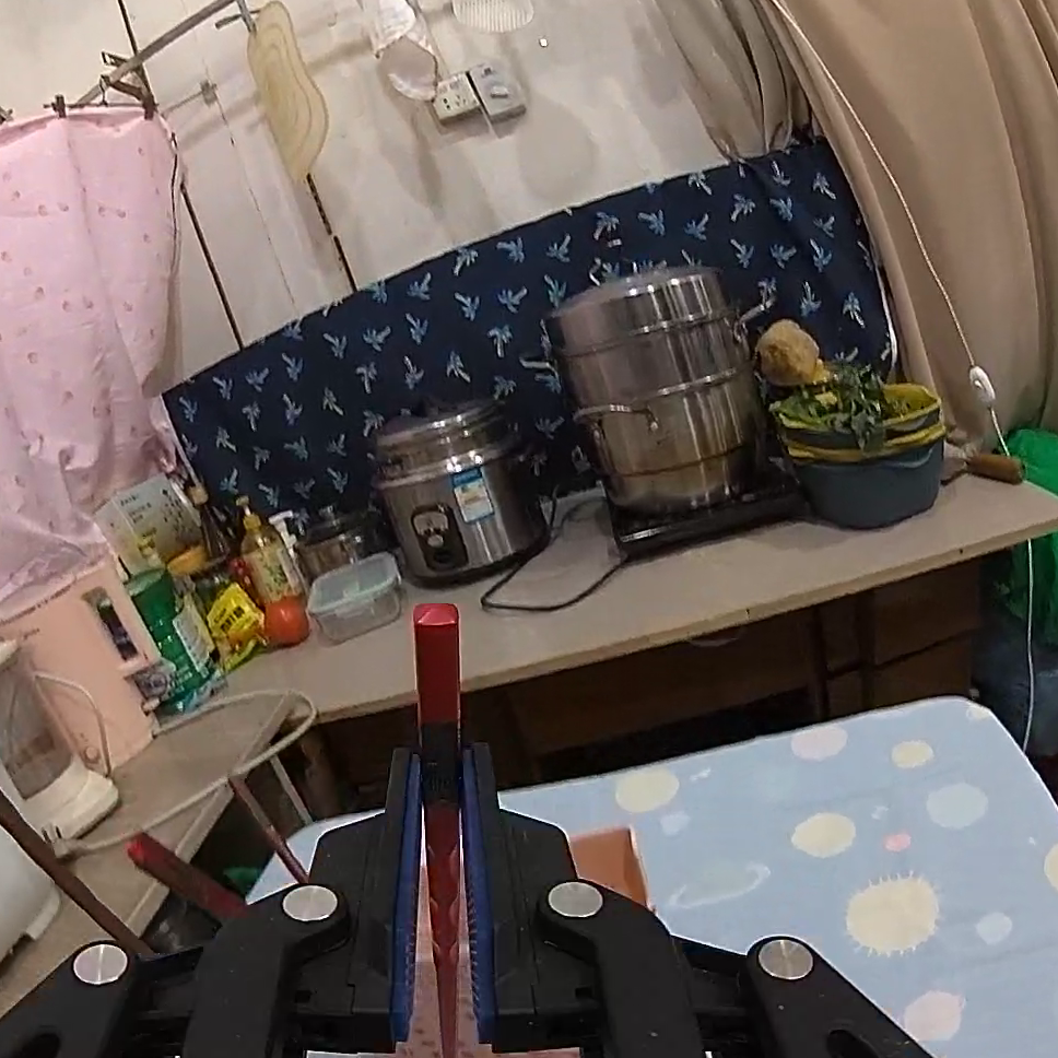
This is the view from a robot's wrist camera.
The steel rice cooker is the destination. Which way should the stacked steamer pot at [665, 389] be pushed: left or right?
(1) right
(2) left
2
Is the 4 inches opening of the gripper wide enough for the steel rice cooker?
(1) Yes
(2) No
2
